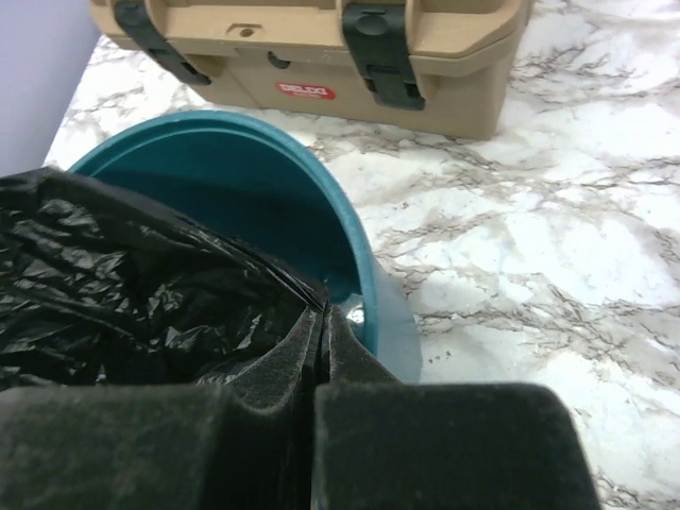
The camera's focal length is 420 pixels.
the depth at the spot at (446, 362), in centimeters?
41.2 centimetres.
What is the Euclidean distance between the spot at (40, 72) and the spot at (446, 362), in centimeters?
82.4 centimetres.
Based on this photo, what's the distance between the spot at (270, 218) and the spot at (257, 74), in centimeters?
23.3 centimetres.
How long would a straight line from the spot at (150, 186) to the spot at (0, 271) be, in centimeters?
9.9 centimetres.
If I'm looking through this camera, how far away is the spot at (198, 238), in centimeters?
20.5 centimetres.
Would you say the spot at (40, 72) or the spot at (150, 186) is farther from the camera?
The spot at (40, 72).
What depth would a depth sensor at the camera report for the spot at (270, 218), in centimeters?
32.6 centimetres.
